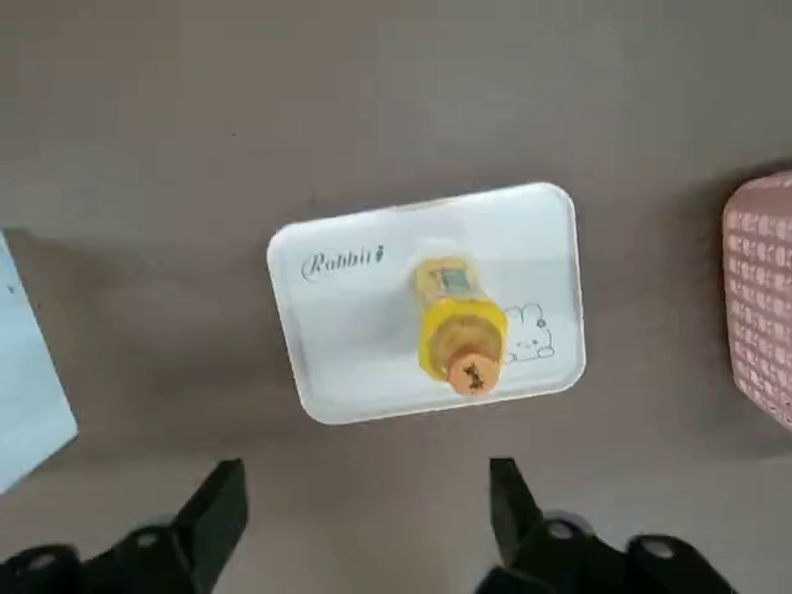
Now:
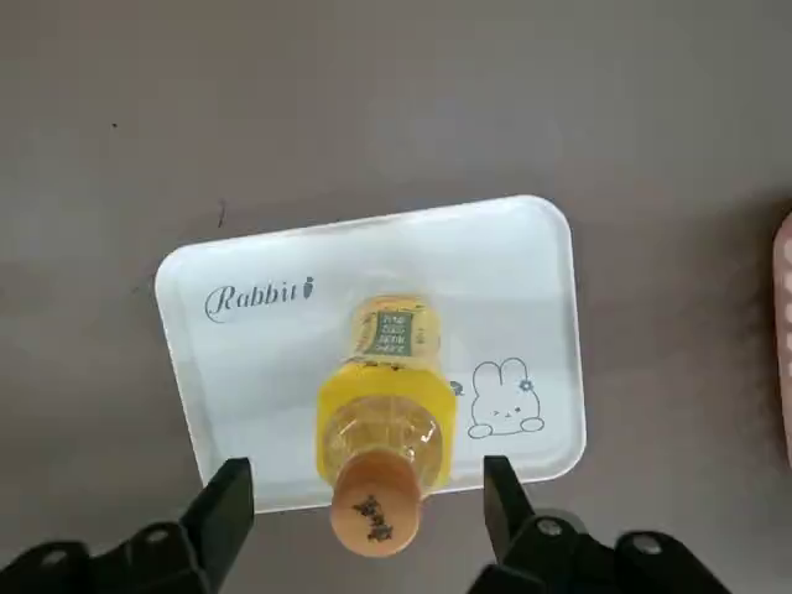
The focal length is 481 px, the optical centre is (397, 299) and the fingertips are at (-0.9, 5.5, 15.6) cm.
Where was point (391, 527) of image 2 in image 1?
[483, 381]
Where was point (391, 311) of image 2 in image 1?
[449, 268]
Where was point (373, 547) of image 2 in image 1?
[472, 393]
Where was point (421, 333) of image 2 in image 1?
[473, 283]
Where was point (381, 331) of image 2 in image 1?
[447, 281]
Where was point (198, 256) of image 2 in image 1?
[297, 233]
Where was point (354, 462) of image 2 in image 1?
[459, 348]
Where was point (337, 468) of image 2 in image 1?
[443, 356]
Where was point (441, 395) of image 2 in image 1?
[500, 317]
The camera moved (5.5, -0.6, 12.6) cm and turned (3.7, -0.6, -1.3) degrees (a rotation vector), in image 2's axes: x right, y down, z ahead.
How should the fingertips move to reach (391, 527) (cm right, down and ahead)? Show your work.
In image 1: (483, 381)
Lens distortion: small
Without the rotation = (483, 381) rotated by (-3.7, 0.6, 1.3) degrees = (487, 416)
Shift in y = 416 - 527 = -111 px
Pixels from centre = 416 - 299 = 117 px
Depth = (focal length × move down - pixels from centre × move ahead) / shift = (481 × (-0.6) - 117 × 12.6) / (-111) = (-288.6 - 1474.2) / (-111) = -1762.8 / (-111) = 15.9 cm
Right of the camera = (x - centre x) × depth / focal length = (391 - 397) × 15.9 / 481 = -0.2 cm
Down from the camera = (y - centre y) × depth / focal length = (527 - 299) × 15.9 / 481 = 7.5 cm
From the fingertips = (right, down, depth) - fingertips = (-0.2, 7.5, 15.9) - (-0.9, 5.5, 15.6) = (0.7, 2.0, 0.3) cm
If I closed now, would that point be between the fingertips? no
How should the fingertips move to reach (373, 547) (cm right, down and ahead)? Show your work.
In image 1: (472, 393)
Lens distortion: small
Without the rotation = (472, 393) rotated by (-3.7, 0.6, 1.3) degrees = (476, 428)
Shift in y = 428 - 547 = -119 px
Pixels from centre = 428 - 299 = 129 px
Depth = (focal length × move down - pixels from centre × move ahead) / shift = (481 × (-0.6) - 129 × 12.6) / (-119) = (-288.6 - 1625.4) / (-119) = -1914 / (-119) = 16.1 cm
Right of the camera = (x - centre x) × depth / focal length = (373 - 397) × 16.1 / 481 = -0.8 cm
Down from the camera = (y - centre y) × depth / focal length = (547 - 299) × 16.1 / 481 = 8.3 cm
From the fingertips = (right, down, depth) - fingertips = (-0.8, 8.3, 16.1) - (-0.9, 5.5, 15.6) = (0.1, 2.8, 0.5) cm
If I closed now, would that point be between the fingertips? no
